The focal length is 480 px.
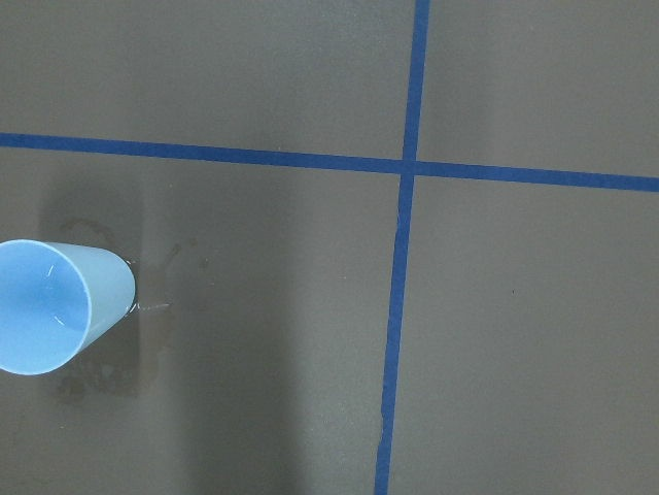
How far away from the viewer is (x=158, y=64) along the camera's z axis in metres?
0.34

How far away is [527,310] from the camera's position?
0.34 meters

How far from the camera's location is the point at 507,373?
0.35 m

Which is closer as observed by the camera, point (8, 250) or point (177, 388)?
point (8, 250)

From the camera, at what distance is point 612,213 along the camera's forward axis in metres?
0.34

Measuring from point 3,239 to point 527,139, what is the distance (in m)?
0.39

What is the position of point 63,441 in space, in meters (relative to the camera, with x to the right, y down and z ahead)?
(-0.201, 0.148, 0.358)

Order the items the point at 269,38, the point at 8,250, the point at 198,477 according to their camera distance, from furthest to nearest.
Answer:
the point at 198,477 > the point at 269,38 > the point at 8,250

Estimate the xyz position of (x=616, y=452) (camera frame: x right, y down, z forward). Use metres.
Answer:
(0.211, 0.152, 0.348)

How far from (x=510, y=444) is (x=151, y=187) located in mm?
323

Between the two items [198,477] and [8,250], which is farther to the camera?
[198,477]

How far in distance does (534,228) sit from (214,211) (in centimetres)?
23.0

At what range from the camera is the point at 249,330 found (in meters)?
0.35

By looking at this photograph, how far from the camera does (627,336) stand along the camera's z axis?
34.2cm

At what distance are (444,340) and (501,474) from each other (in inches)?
4.33

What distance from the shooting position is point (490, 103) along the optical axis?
334 millimetres

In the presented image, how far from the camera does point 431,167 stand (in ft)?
1.11

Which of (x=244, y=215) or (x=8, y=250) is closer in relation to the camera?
(x=8, y=250)

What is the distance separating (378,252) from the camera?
0.34 metres

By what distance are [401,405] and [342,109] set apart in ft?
0.72

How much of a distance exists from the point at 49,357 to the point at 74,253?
0.07 m

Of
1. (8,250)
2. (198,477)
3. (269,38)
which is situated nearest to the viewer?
(8,250)

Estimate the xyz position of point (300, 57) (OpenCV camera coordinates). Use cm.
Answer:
(-2.1, -13.3, 33.5)
